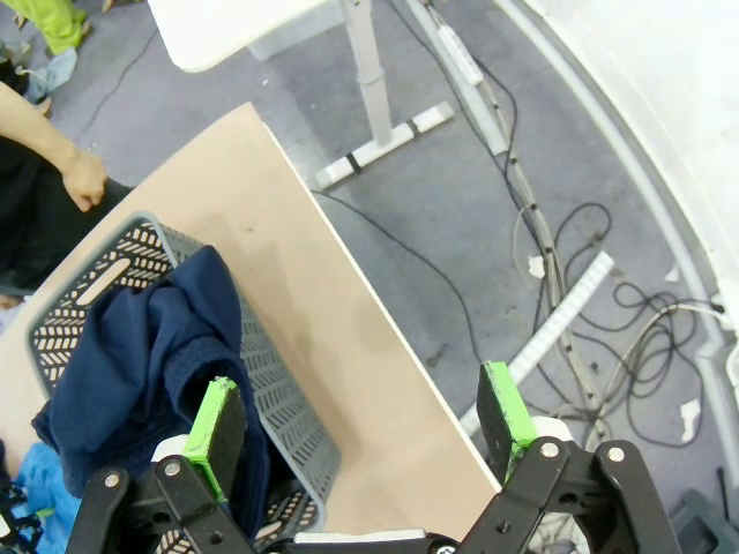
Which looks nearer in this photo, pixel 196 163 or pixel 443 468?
pixel 443 468

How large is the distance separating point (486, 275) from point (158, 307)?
3.651 ft

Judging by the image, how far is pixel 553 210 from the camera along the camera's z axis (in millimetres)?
1245

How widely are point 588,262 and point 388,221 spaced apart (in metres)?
0.657

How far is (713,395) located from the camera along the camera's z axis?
3.674ft

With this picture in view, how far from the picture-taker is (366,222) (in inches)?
51.83

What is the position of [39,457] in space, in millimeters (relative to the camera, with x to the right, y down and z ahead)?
(-448, 231, 413)

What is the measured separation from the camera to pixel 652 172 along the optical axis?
1153mm

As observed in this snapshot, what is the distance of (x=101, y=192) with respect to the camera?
0.642 metres

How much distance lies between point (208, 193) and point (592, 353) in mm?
1214

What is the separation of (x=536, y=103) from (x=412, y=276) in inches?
29.08

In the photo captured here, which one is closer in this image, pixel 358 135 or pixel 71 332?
pixel 71 332

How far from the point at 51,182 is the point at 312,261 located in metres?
0.530

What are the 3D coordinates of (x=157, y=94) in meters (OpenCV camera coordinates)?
(-0.868, -0.798, 1.456)

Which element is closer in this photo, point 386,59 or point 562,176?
point 562,176

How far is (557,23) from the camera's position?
1.162 metres

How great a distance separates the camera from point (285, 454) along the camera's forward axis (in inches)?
11.49

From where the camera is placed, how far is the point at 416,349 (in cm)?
127.9

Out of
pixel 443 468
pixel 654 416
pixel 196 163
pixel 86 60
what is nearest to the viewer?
pixel 443 468

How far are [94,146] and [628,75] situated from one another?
2.048 meters

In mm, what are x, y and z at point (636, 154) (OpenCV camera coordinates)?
(912, -455, 1180)

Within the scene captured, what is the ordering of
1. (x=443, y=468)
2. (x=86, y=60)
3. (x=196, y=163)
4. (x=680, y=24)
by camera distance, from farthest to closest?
(x=86, y=60) → (x=680, y=24) → (x=196, y=163) → (x=443, y=468)

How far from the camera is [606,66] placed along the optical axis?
3.528 ft
